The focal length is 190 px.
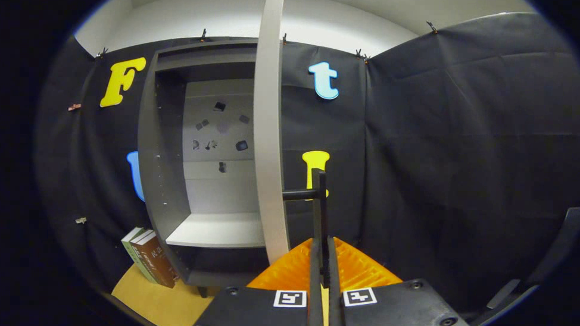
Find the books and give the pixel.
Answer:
[147,257]

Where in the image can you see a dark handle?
[319,202]

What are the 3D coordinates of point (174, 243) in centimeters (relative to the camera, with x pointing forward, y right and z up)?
(43.1, -33.3, -25.6)

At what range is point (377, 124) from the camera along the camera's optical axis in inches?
47.71

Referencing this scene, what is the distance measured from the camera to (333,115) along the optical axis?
1229 millimetres

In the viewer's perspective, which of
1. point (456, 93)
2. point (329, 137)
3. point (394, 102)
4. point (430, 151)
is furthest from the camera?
point (329, 137)

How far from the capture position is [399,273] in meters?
1.023

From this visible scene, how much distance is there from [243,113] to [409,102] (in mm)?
880

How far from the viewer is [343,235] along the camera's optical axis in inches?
54.64

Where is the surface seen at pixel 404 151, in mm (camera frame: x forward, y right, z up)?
(987, 657, 69)

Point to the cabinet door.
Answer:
(268, 112)

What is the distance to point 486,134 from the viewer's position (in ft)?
1.560

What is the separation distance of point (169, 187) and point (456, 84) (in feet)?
4.013

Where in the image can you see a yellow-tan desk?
[161, 303]

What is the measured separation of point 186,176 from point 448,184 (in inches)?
45.24

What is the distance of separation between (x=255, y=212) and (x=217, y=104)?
50.4 cm

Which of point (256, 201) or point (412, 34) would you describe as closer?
point (256, 201)

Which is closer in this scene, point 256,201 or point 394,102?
point 256,201

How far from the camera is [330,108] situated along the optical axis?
3.984 ft

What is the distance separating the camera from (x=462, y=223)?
59.4 centimetres

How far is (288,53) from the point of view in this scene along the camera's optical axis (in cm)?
106.2
